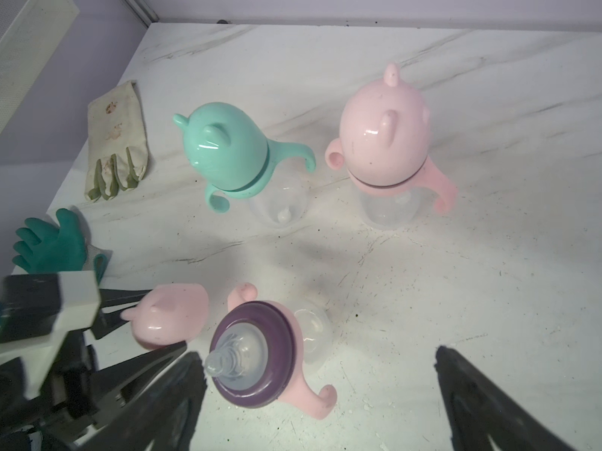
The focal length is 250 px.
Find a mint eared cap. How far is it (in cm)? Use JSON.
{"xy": [226, 151], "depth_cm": 20.6}
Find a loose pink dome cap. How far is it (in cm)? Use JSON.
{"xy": [172, 312], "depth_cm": 25.4}
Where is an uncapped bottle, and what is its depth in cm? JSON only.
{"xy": [258, 352], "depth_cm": 17.4}
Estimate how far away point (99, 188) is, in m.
0.478
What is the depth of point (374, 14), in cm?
43.9
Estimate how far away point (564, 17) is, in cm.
35.1
